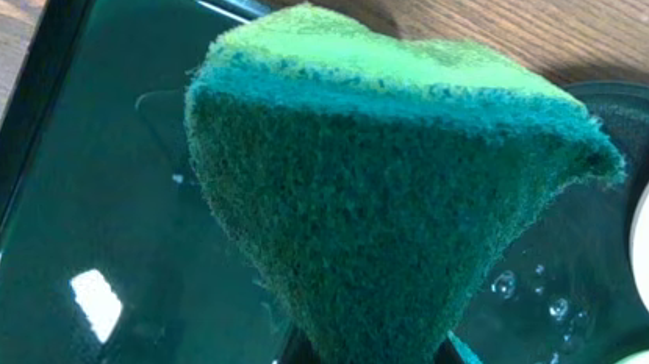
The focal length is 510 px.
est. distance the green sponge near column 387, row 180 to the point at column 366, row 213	0.5 cm
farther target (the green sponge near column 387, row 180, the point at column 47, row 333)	the point at column 47, row 333
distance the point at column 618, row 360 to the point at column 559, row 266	9.6 cm
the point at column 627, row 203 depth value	36.3 cm
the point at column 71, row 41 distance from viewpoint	27.8 cm
